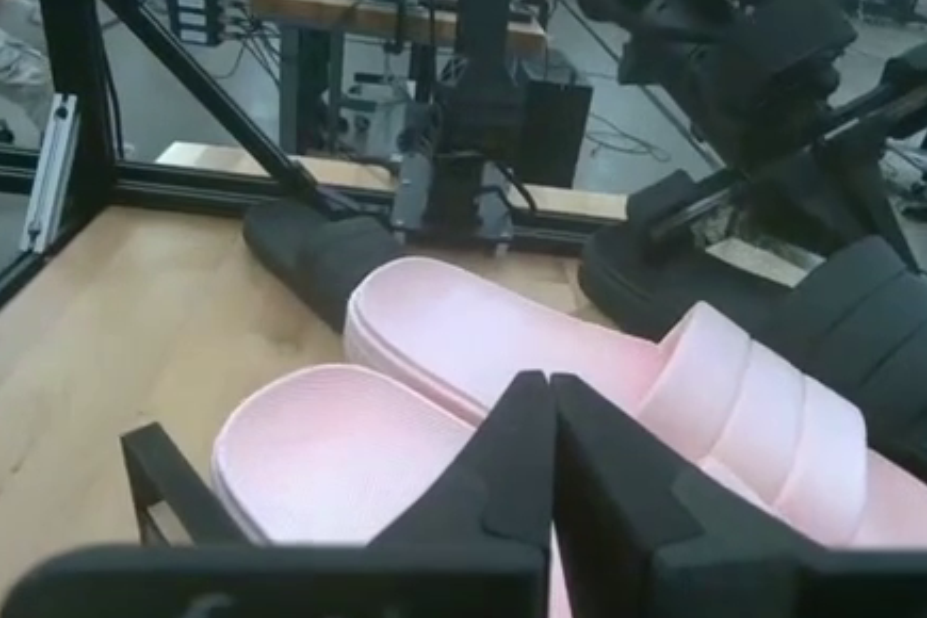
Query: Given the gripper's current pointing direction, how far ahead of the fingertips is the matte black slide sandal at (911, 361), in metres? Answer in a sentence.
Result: The remaining forward travel before the fingers are even with the matte black slide sandal at (911, 361) is 0.149 m.
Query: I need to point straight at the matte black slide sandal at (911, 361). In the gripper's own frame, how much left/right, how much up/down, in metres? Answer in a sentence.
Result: The sideways and vertical offset from the gripper's axis to the matte black slide sandal at (911, 361) is 0.158 m right and 0.060 m down.
